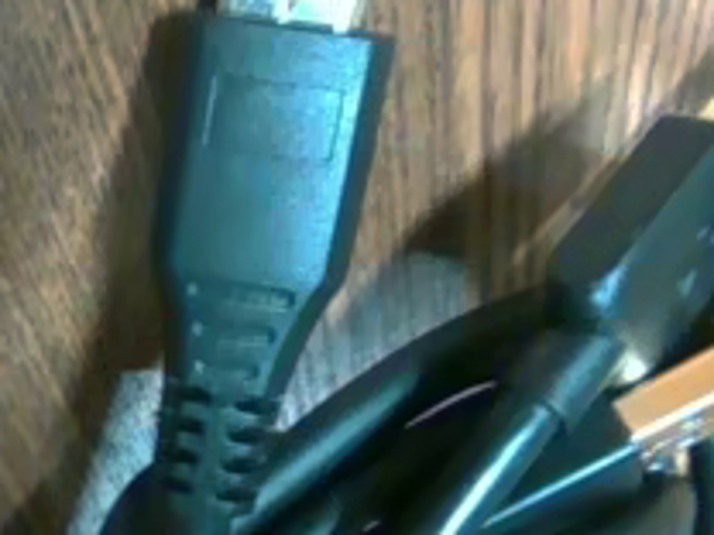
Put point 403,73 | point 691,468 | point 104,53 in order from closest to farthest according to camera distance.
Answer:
point 104,53 → point 403,73 → point 691,468

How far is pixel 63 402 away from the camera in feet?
0.35

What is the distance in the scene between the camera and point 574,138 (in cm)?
12.8

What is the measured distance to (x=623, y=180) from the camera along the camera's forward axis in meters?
0.11

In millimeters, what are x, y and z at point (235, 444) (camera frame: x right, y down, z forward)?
(-10, 15, 92)

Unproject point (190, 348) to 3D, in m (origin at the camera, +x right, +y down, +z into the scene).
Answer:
(-0.013, 0.006, 0.089)

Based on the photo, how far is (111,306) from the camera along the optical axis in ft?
0.33

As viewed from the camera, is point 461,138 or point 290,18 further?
point 461,138

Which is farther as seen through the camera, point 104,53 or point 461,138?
point 461,138

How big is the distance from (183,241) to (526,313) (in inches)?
1.53

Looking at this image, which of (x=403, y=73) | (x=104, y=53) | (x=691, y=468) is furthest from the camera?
(x=691, y=468)

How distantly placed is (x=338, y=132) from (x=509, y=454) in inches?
1.35

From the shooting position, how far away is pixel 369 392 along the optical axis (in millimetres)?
108

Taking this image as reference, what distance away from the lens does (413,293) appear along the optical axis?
130 mm

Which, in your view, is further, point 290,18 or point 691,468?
point 691,468

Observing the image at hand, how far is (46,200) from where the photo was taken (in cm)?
8.8

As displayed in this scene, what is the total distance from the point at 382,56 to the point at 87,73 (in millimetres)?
22

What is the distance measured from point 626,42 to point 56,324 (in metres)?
0.06

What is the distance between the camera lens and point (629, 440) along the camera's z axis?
4.31 inches

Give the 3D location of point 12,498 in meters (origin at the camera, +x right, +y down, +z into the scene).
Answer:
(-0.036, 0.024, 0.111)

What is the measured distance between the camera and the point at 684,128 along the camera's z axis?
0.11 meters

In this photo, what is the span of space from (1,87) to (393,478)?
53 mm
